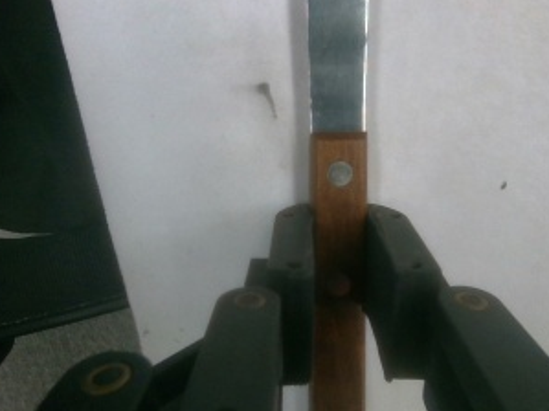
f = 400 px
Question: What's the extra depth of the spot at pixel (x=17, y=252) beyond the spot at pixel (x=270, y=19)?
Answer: approx. 15.1 cm

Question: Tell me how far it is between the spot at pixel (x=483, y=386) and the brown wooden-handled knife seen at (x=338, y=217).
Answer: approx. 4.5 cm

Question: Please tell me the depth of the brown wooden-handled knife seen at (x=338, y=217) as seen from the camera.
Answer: approx. 8.5 cm

